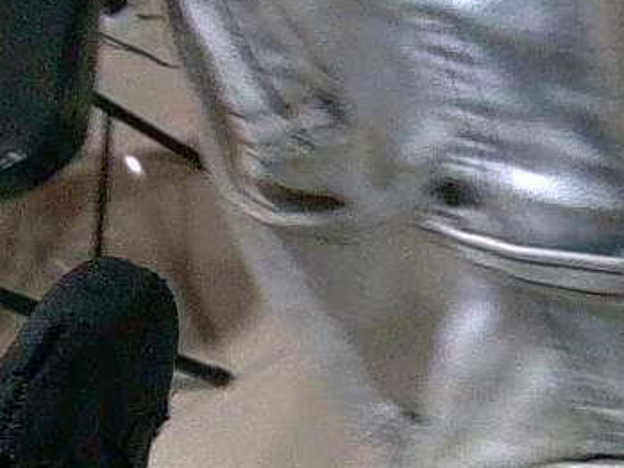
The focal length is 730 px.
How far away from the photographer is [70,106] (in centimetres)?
77.3

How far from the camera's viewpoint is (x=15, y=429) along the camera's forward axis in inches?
2.57

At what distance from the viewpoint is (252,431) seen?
854mm

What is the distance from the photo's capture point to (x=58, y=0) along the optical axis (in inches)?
34.29

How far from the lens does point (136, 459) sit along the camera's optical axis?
82mm

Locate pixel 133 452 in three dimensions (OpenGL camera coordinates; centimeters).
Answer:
(-2.0, -2.4, -8.1)

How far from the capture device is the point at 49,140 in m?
0.73

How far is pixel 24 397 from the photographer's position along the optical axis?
0.07m

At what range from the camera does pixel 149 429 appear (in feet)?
0.29

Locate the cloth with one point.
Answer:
[465, 125]
